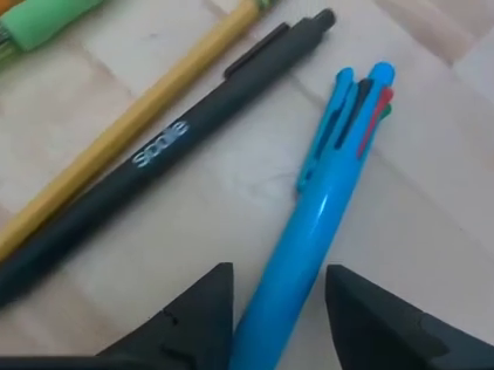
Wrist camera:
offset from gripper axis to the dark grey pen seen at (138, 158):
left: 4 cm and up: 3 cm
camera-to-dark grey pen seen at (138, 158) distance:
11 cm
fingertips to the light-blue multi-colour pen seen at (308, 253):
right: 1 cm, up: 1 cm and back: 0 cm
